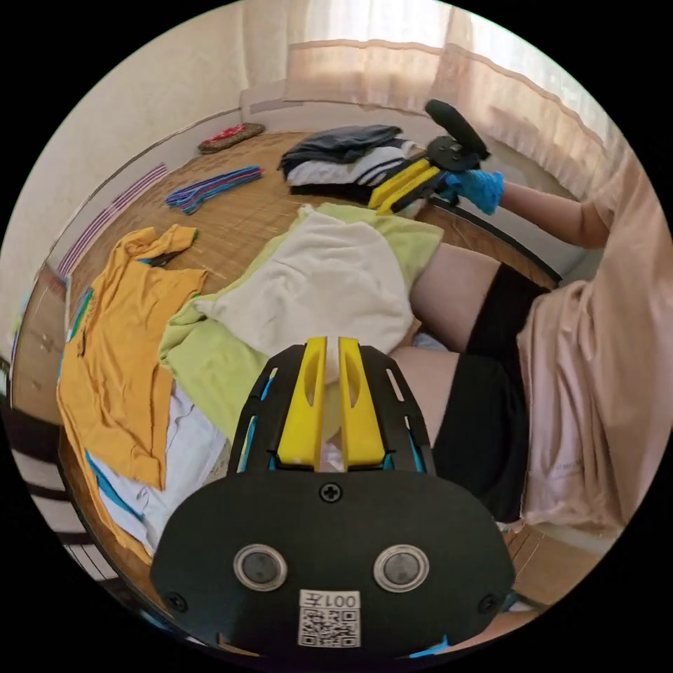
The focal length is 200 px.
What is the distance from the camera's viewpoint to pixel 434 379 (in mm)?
230

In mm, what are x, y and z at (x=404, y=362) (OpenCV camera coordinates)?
(88, 27, 257)

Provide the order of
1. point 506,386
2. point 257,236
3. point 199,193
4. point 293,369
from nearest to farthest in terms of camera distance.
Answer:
1. point 293,369
2. point 506,386
3. point 257,236
4. point 199,193

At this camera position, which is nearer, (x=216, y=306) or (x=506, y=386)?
(x=506, y=386)

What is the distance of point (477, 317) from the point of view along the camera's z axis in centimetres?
27.0

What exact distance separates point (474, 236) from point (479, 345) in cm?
161.7

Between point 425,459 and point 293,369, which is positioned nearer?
point 425,459

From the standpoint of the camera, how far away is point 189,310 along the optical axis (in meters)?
0.260

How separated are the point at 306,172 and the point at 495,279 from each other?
0.534 m

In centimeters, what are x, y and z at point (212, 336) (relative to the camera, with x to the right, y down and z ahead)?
(-19.0, -0.8, 25.9)

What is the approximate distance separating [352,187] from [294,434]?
0.565 metres

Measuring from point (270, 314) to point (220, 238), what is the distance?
354mm

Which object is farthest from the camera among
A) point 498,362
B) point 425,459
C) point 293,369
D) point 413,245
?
point 413,245

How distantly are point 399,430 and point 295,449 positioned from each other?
0.040 meters

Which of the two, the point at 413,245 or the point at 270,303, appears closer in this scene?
the point at 270,303

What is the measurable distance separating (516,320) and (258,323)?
0.373 m

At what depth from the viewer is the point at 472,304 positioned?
0.903ft

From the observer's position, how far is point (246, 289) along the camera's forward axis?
0.866ft

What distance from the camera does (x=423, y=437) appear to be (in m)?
0.067

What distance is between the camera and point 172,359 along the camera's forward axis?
23.6 cm

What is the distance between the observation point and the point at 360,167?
0.373 meters

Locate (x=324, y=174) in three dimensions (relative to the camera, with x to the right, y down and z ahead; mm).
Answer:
(-38, -443, 414)

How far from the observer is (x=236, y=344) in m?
0.258
